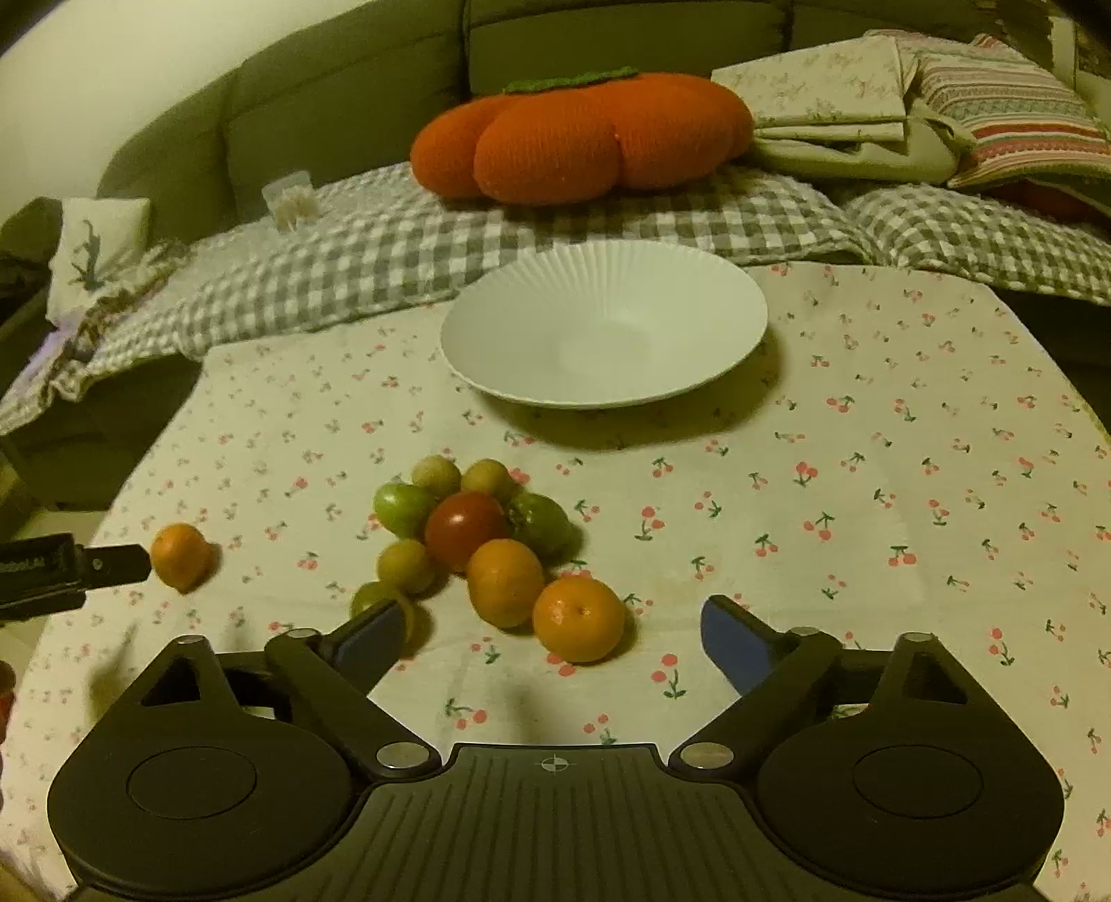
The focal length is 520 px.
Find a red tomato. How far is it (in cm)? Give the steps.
Position in the image: (466, 527)
Opposite edges: (430, 553), (499, 502)
Size in pixels = √((499 − 430)² + (553 − 502)²) = 86 px
Physical size ≈ 4.1 cm
Distance = focal length × physical size / size in pixels = 520 × 4.1 / 86 = 24.8 cm
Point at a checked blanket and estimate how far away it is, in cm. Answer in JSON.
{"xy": [389, 243], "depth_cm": 44.9}
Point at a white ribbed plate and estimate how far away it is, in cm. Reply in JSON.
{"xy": [605, 326], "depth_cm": 36.7}
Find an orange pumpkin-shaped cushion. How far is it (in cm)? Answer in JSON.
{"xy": [584, 139], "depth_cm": 36.4}
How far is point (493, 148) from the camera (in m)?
0.377
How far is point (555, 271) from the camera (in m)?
0.386
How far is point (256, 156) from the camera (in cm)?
81.6
